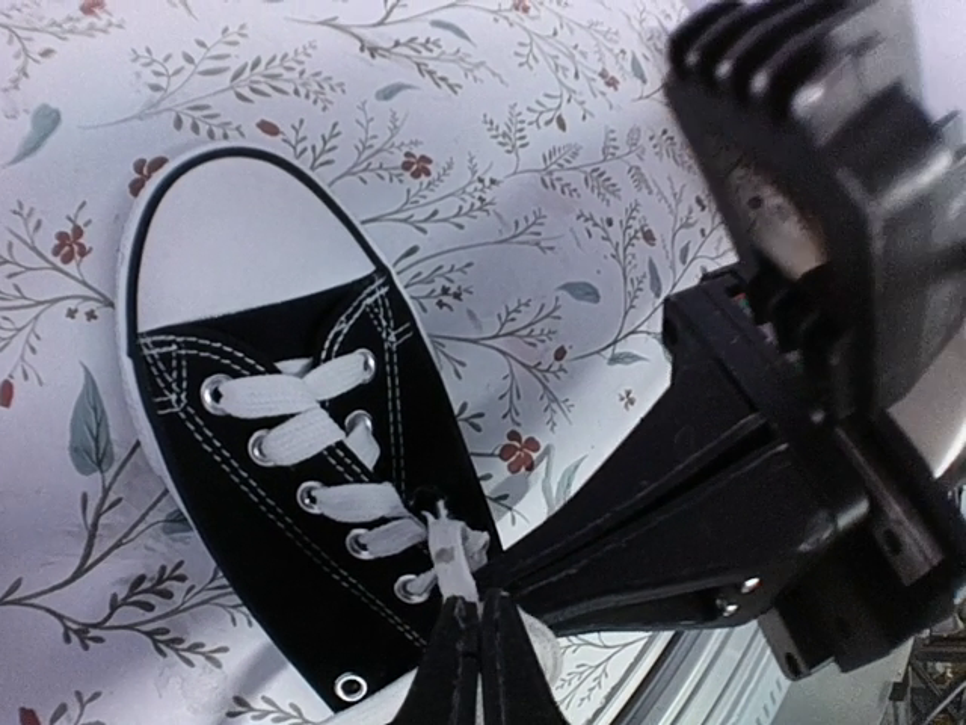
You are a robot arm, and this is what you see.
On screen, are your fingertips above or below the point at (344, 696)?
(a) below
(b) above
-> b
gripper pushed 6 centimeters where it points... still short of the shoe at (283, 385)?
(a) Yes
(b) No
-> b
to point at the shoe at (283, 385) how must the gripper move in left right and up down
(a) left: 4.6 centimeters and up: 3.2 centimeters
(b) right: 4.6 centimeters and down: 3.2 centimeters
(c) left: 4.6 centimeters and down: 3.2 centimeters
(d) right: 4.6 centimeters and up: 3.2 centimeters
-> a
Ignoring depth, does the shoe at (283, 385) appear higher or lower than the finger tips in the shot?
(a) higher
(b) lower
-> a
